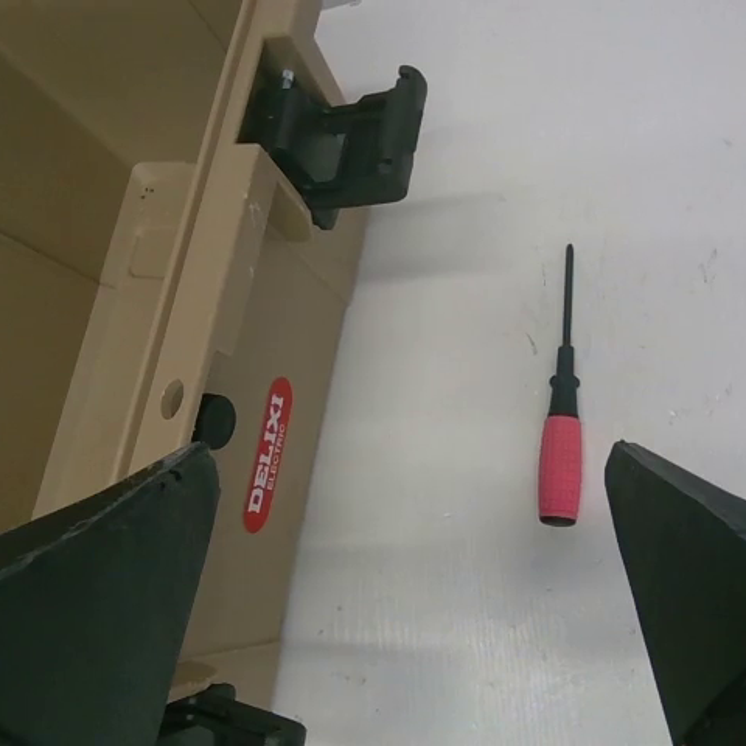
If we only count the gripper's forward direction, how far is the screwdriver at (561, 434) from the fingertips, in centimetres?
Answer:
11.3 cm
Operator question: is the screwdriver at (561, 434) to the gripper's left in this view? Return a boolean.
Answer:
False
